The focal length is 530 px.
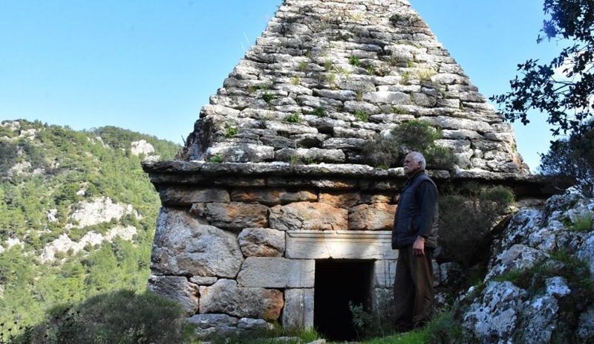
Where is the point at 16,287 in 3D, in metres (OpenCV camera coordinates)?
(-13.60, 5.62, 25.59)

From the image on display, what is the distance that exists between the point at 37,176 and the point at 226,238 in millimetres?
34738

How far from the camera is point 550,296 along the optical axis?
2.75 m

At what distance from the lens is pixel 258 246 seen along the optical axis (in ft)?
16.8

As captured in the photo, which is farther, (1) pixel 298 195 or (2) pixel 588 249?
(1) pixel 298 195

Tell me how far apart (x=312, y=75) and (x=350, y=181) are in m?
1.99

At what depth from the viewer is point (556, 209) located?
13.9ft

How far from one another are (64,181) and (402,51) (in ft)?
108

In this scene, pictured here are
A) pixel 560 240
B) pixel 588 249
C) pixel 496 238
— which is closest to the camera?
pixel 588 249

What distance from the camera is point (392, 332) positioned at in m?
4.67

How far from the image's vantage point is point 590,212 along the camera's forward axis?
349 centimetres

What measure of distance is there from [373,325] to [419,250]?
0.98 meters

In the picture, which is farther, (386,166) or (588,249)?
(386,166)

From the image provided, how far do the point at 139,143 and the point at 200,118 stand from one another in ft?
129

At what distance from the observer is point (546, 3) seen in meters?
5.92

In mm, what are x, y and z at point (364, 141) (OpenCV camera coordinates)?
(753, -337, 5848)

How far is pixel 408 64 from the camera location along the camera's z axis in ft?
23.4

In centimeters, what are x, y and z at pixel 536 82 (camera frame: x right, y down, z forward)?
(275, -102, 606)

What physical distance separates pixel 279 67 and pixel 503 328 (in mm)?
4735

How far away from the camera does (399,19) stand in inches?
314

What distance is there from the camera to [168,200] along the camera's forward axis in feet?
17.1

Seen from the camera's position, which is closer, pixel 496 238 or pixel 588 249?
pixel 588 249

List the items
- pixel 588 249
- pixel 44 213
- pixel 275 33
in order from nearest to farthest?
pixel 588 249, pixel 275 33, pixel 44 213
